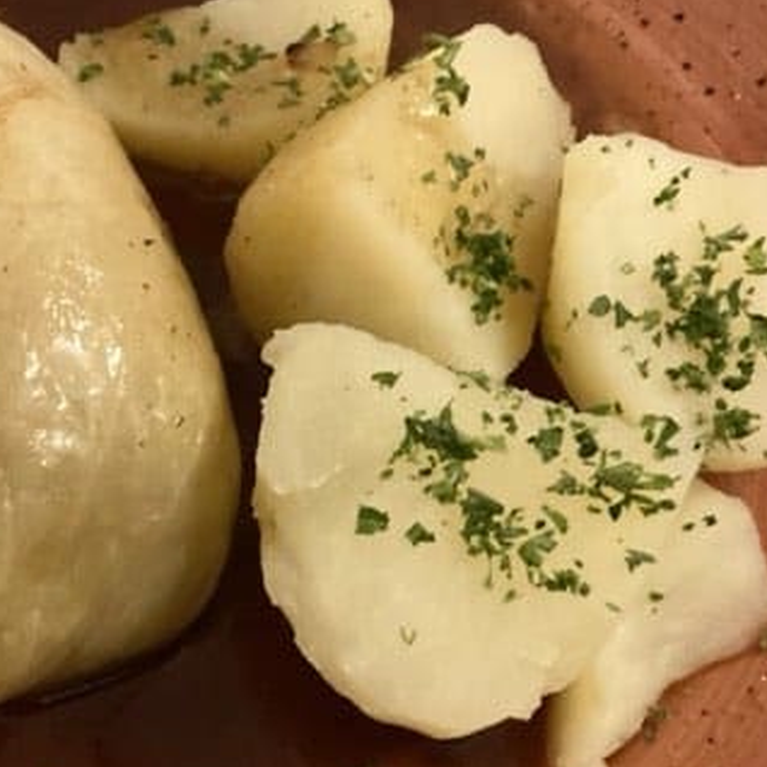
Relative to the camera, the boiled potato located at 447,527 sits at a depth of 39 cm.
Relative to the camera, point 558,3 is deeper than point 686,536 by 7 cm.
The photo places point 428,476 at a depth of 39 cm.
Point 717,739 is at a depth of 41 cm.
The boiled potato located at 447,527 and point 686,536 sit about 5 cm from each other.
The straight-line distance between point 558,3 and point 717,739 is 15 cm.
